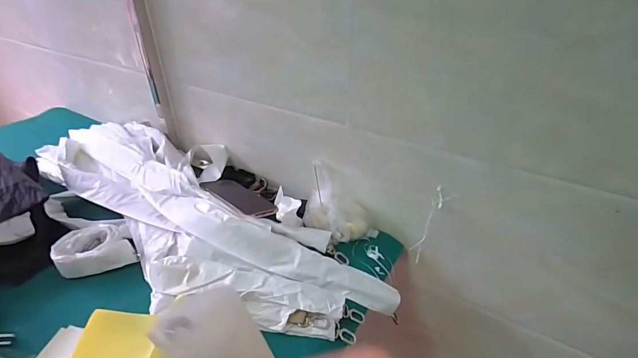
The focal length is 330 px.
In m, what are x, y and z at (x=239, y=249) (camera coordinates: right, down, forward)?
(-0.129, 0.115, 0.535)

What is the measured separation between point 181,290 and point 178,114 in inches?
19.36

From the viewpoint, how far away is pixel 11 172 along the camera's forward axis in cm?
59.7

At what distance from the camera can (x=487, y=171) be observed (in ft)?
1.742

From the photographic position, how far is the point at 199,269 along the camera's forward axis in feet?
1.641

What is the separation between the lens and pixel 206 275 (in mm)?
496

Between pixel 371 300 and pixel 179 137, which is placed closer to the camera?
pixel 371 300

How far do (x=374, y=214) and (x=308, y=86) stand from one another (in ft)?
0.882

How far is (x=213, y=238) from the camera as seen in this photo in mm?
542

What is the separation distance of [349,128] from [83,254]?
19.13 inches

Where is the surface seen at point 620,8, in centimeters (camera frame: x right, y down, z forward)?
(28.9, -16.4, 31.5)

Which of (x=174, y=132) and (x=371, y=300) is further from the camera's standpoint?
(x=174, y=132)

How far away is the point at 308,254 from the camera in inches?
21.50

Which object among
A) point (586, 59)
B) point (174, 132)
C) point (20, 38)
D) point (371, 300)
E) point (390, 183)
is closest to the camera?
point (586, 59)

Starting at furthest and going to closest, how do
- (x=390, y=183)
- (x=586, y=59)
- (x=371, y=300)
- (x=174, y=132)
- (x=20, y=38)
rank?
(x=20, y=38) > (x=174, y=132) > (x=390, y=183) > (x=371, y=300) > (x=586, y=59)

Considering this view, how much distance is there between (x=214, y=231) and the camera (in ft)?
1.781

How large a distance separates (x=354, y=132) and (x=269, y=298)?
31.0cm

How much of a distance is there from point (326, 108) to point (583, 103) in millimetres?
363

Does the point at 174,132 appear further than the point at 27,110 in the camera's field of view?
No

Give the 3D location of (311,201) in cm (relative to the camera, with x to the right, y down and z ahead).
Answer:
(-1.4, 4.2, 62.1)

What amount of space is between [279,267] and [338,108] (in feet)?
0.945

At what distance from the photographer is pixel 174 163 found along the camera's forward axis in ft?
2.352

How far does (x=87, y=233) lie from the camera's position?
0.571 m
